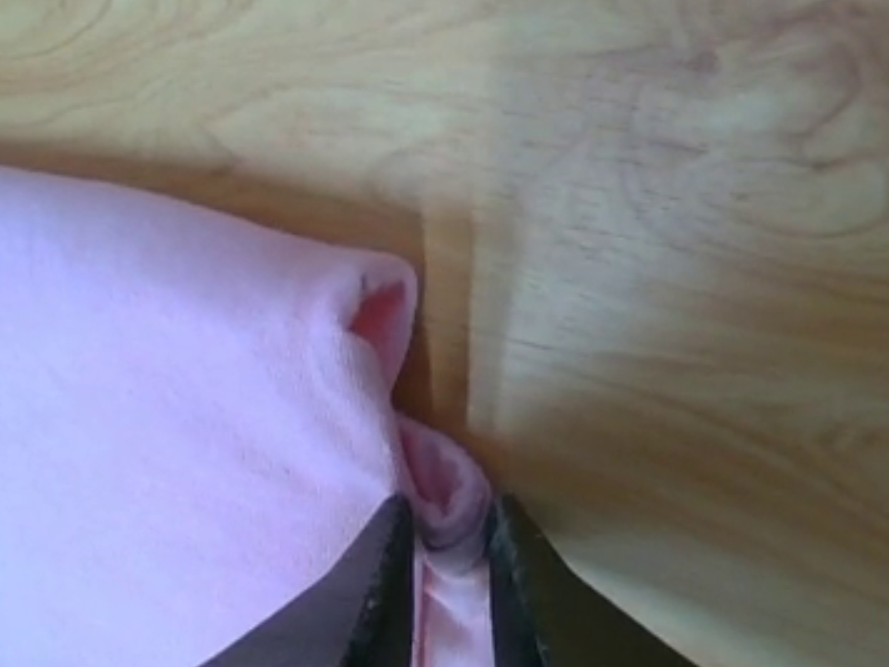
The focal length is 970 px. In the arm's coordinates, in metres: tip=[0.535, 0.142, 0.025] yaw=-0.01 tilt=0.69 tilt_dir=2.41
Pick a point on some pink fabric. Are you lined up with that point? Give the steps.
Pink fabric: pixel (48, 428)
Where the gripper would land if lowered straight down: (454, 517)
Gap right in the image ≈ -0.082 m
Gap up in the image ≈ -0.002 m
Image right, in the arm's axes = (cos(yaw), sin(yaw)) = (cos(-0.01), sin(-0.01)) = (1.000, -0.010)
Image up, in the arm's axes = (-sin(yaw), cos(yaw)) = (0.010, 1.000)
Move = gap right × image right + gap up × image up = -0.082 × (1.000, -0.010) + (-0.002) × (0.010, 1.000) = (-0.082, -0.001) m
New position = tip + move = (0.535, 0.142) + (-0.082, -0.001) = (0.453, 0.141) m
Length of the move = √((-0.082)² + (-0.001)²) = 0.082 m
Lined up (within 0.02 m)? 0.082 ≥ 0.02, so no
